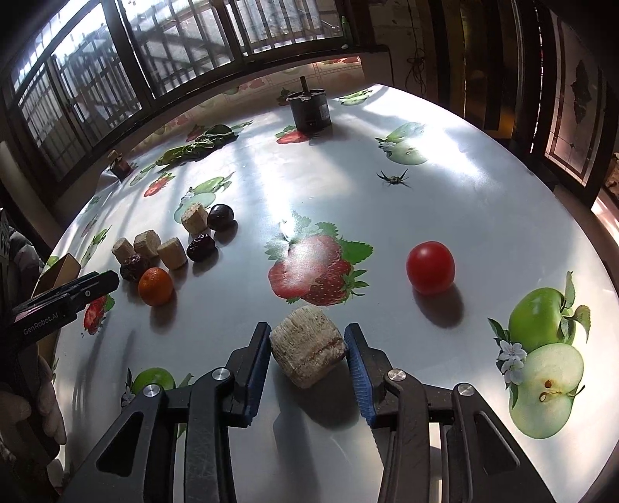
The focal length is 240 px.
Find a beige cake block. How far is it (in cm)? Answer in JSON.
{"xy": [308, 346], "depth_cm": 9.9}
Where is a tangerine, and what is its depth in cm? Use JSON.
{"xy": [155, 287], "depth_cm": 16.3}
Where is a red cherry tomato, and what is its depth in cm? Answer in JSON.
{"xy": [430, 266], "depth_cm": 11.5}
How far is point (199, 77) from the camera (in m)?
0.918
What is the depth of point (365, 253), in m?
0.160
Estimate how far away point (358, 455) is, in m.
0.087
